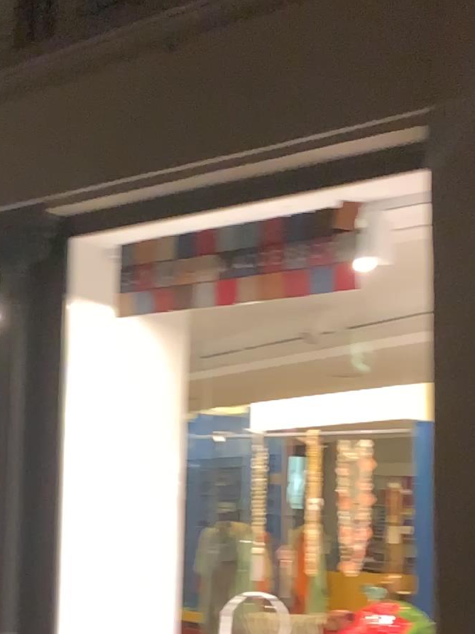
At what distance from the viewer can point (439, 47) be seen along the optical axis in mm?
3376

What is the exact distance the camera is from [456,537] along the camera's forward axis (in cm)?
312

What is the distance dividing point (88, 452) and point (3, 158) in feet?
4.07

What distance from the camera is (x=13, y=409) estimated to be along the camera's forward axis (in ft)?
14.6

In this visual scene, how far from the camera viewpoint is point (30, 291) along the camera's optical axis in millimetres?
4518

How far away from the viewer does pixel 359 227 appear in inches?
152

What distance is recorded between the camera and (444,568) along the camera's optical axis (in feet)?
10.2

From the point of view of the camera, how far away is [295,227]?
3.96m

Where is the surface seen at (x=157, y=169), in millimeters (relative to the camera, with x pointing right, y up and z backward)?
(-284, 522, -4017)

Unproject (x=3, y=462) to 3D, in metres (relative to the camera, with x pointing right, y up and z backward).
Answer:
(-0.93, -0.58, -4.44)

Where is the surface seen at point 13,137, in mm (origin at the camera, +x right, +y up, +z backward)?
(-896, 718, -4511)

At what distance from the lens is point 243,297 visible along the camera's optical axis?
393 centimetres

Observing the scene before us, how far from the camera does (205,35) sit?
394 cm
